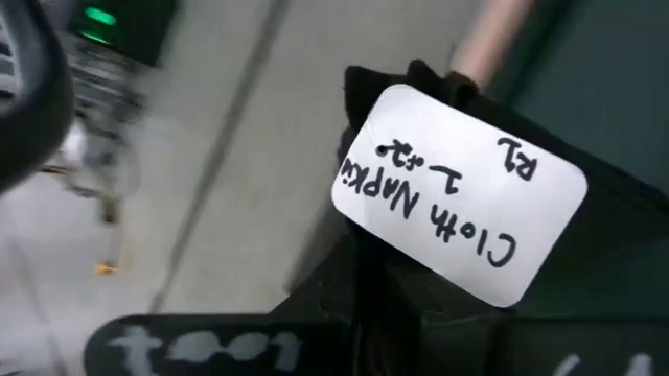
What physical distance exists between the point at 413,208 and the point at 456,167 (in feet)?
0.05

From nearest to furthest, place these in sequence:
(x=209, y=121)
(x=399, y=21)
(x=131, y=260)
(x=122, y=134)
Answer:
(x=399, y=21) < (x=209, y=121) < (x=131, y=260) < (x=122, y=134)

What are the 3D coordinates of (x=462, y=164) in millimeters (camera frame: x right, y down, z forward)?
(33, -7, 88)

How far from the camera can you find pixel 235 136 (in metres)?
1.76

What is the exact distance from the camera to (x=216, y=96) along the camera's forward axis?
1.89 metres

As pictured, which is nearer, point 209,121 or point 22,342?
point 209,121

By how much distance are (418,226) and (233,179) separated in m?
1.73

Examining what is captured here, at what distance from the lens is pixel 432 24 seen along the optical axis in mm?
1195

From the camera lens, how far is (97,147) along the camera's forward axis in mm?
2629

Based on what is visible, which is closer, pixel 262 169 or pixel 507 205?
pixel 507 205

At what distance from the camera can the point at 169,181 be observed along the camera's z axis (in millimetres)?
2059

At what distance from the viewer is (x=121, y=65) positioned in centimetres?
241.8

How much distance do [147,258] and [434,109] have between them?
93.60 inches

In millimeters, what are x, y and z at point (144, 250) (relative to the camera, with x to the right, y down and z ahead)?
(-1215, 372, 2125)

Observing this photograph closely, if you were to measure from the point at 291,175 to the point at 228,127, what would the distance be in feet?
1.79

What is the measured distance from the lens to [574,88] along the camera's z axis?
0.24 meters

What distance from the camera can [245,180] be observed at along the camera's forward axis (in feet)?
5.50

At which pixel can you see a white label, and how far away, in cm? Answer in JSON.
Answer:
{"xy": [460, 193], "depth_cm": 8.7}
